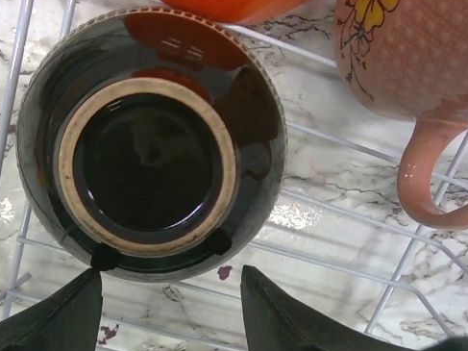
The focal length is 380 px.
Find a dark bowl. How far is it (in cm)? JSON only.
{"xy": [152, 131], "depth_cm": 11.5}
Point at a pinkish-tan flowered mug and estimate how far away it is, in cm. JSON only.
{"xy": [414, 52], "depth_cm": 11.1}
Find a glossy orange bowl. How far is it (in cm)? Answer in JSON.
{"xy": [246, 9], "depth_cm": 13.7}
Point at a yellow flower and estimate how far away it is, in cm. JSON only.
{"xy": [370, 20], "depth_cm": 12.3}
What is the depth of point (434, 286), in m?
0.230
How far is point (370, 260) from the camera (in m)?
0.222
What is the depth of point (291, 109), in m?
0.194
